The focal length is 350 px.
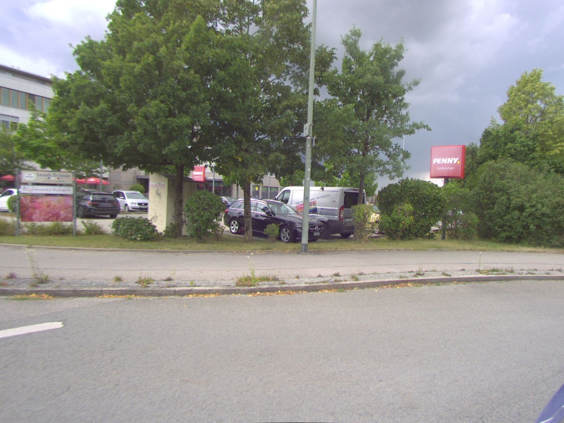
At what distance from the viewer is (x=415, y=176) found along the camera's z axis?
1351 cm

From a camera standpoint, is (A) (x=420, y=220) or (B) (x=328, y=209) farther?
(B) (x=328, y=209)

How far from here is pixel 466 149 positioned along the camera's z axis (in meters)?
17.1

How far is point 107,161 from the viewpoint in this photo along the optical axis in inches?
385

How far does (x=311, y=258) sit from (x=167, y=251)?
3.31 metres

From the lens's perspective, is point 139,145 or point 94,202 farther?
point 94,202

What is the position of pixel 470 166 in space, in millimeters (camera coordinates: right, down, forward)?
(9450, -2186, 17119)

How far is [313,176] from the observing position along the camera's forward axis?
10727 mm

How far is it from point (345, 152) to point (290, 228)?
3.24 m

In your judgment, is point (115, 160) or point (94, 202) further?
point (94, 202)

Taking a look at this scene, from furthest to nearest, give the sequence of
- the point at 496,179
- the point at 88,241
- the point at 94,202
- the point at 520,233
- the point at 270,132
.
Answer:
the point at 94,202, the point at 496,179, the point at 520,233, the point at 270,132, the point at 88,241

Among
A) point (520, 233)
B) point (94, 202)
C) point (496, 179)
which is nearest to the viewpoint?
point (520, 233)

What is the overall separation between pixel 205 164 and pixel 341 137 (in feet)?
14.1

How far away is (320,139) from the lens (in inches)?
416

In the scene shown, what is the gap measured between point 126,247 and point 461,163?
49.5 feet

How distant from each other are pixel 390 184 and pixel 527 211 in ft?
15.5

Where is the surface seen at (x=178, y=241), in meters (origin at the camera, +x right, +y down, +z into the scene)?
(-2.76, 0.77, 9.51)

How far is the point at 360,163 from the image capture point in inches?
418

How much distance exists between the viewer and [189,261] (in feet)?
23.6

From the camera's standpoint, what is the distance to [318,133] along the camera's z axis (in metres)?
10.7

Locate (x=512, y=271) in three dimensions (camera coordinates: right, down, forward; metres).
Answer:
(5.01, 1.25, 7.43)

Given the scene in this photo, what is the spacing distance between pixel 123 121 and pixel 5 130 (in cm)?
3452

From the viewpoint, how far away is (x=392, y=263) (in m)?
7.62
